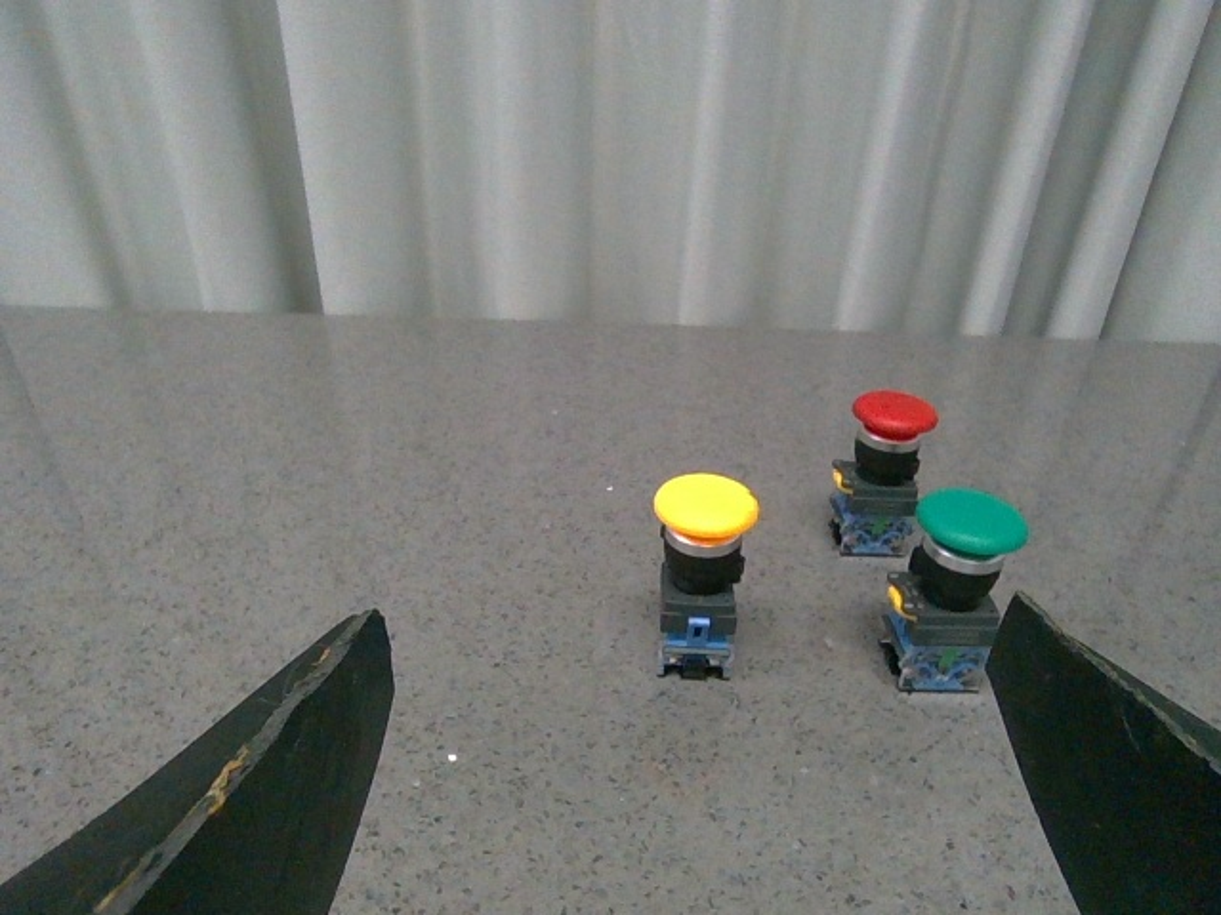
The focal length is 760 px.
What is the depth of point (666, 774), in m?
0.259
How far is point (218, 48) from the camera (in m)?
0.581
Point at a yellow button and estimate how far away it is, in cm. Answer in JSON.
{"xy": [701, 506], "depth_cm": 27.5}
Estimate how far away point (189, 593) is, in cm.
33.7
